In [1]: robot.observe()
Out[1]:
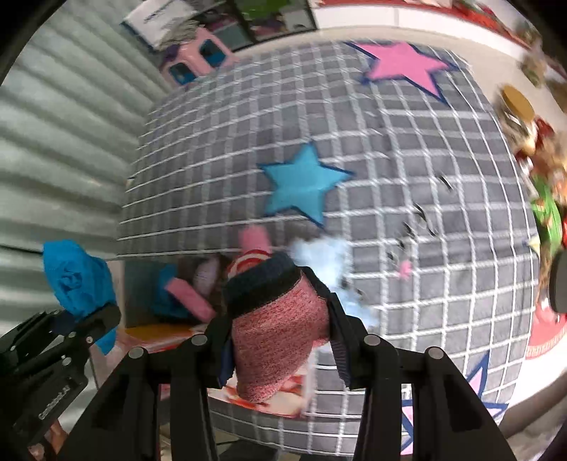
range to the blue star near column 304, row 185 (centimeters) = 30.8
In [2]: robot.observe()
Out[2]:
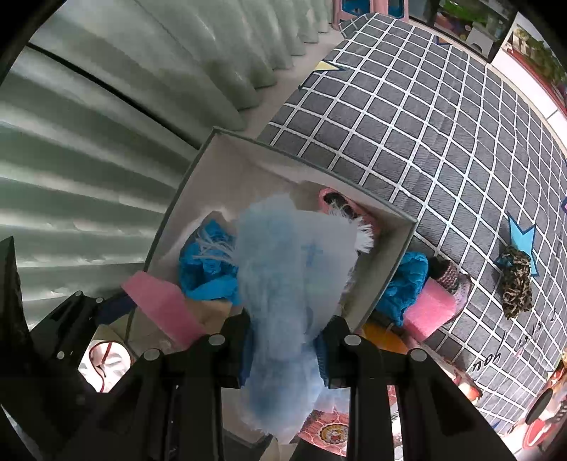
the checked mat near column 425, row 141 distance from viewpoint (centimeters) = 23.5
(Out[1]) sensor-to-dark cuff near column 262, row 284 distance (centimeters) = 9.6
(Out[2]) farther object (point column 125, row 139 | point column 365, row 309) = point column 125, row 139
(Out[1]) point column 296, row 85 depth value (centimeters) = 33.6
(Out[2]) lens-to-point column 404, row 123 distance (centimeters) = 24.3
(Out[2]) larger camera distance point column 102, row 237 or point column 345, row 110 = point column 102, row 237
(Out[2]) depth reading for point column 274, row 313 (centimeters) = 9.3
